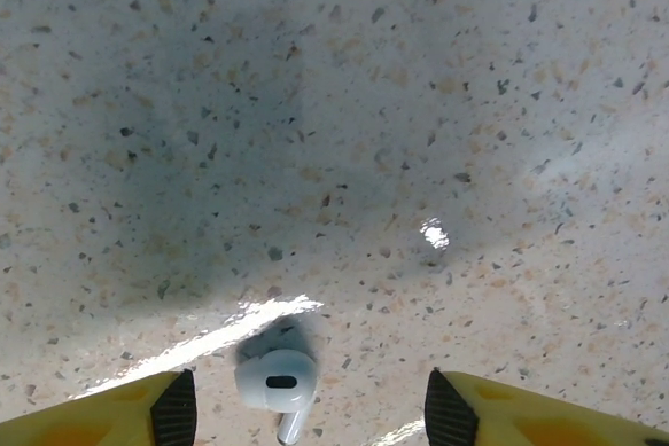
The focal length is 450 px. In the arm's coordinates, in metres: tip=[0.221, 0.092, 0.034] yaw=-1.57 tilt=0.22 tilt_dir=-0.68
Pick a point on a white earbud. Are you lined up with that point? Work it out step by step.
White earbud: pixel (277, 383)
Spot straight below the gripper: (295, 331)
Gap right in the picture ≈ -0.006 m
Gap up in the picture ≈ -0.010 m
Picture right, in the arm's axes = (cos(yaw), sin(yaw)) = (cos(-1.57), sin(-1.57)) = (0.001, -1.000)
Picture up, in the arm's axes = (-sin(yaw), cos(yaw)) = (1.000, 0.001)
Move = gap right × picture right + gap up × picture up = -0.006 × (0.001, -1.000) + (-0.010) × (1.000, 0.001) = (-0.010, 0.006) m
Goal = tip + move = (0.221, 0.092) + (-0.010, 0.006) = (0.211, 0.098) m
Distance to move = √((-0.010)² + 0.006²) = 0.012 m
Lined up (within 0.02 m)? 0.012 < 0.02, so yes
